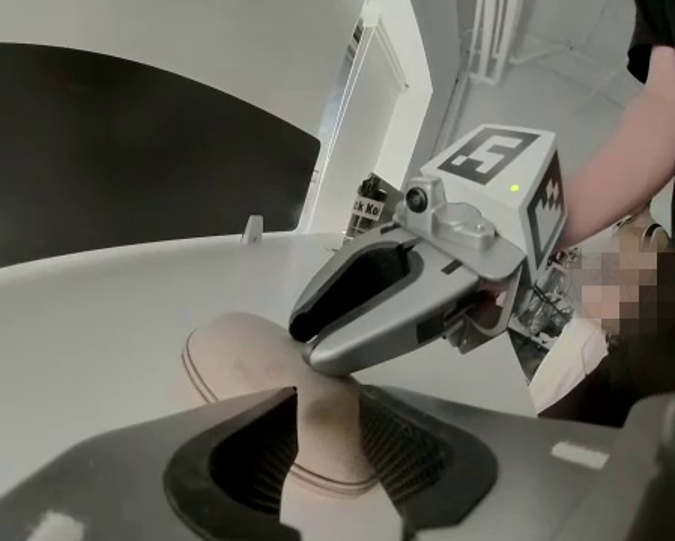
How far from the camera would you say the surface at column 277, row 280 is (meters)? I'd estimate 0.343 m.
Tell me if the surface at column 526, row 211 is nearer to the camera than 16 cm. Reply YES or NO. YES
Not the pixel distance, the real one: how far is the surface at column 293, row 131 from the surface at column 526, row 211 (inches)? About 18.0 in apart.
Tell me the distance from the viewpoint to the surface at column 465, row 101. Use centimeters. The depth is 232.6 cm.
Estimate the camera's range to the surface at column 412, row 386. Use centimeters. Roughly 21.7 cm.
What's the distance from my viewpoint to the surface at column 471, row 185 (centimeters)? Close to 11.2 cm.
